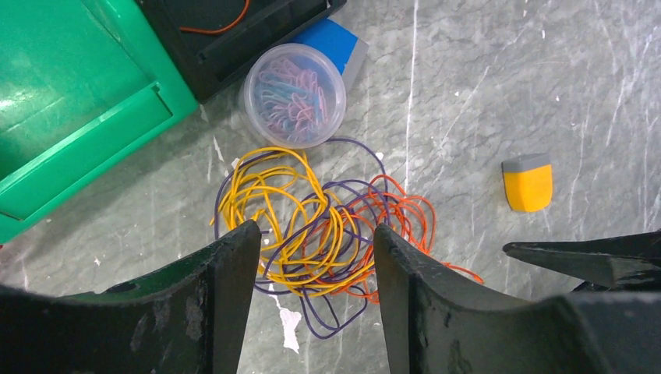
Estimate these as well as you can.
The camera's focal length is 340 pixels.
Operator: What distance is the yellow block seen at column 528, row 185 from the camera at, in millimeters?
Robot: 310 mm
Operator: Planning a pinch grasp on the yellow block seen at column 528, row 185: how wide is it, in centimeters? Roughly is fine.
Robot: 4 cm
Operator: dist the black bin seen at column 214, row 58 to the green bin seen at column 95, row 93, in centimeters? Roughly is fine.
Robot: 8 cm
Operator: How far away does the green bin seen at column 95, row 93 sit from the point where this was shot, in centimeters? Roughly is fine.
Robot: 20 cm
